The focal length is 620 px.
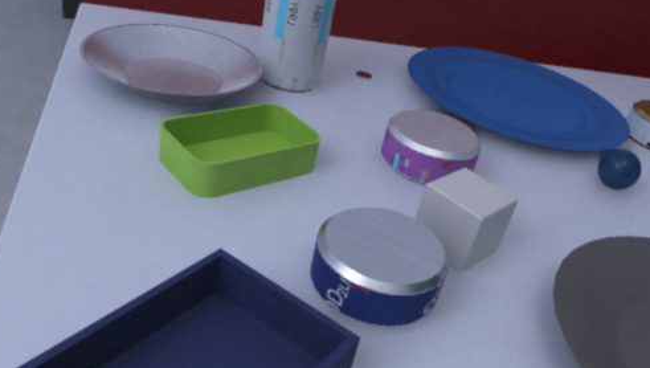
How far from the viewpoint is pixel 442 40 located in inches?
38.73

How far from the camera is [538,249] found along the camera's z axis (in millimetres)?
472

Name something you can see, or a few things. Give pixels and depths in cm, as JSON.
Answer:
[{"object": "plate", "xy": [171, 62], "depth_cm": 62.6}, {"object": "can", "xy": [428, 146], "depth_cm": 50.9}]

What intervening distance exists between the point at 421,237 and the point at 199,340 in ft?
0.499

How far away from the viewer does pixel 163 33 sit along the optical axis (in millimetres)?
646

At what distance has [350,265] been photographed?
0.359m

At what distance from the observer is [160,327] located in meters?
0.337

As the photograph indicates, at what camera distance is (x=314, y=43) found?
607mm

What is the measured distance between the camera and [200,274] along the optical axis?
13.60 inches

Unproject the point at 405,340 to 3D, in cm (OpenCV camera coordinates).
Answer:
(4.8, 9.4, 36.4)

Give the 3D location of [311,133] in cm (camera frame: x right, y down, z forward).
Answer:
(-1.0, -4.1, 50.9)

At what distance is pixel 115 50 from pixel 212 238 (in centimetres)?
27.9

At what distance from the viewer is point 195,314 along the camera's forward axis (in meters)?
0.349
